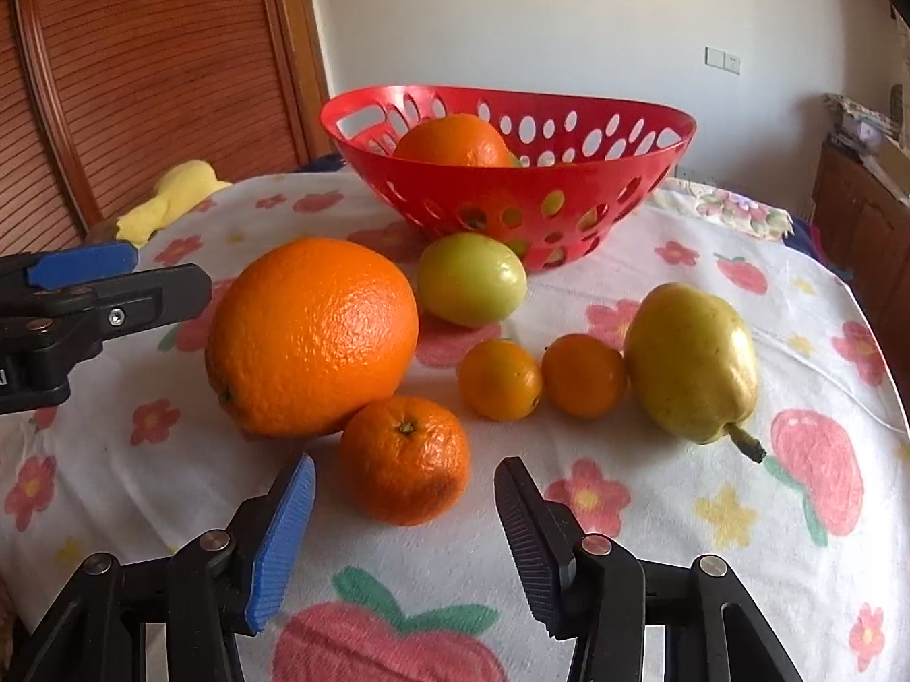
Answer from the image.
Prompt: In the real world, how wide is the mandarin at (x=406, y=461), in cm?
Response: 4 centimeters

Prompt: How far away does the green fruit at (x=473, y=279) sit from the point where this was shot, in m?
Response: 0.19 meters

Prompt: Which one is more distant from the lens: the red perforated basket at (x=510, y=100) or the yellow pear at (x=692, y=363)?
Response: the red perforated basket

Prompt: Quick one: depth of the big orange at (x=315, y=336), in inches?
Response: 5 inches

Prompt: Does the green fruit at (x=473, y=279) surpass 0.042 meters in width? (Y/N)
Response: Y

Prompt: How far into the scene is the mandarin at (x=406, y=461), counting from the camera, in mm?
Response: 125 millimeters

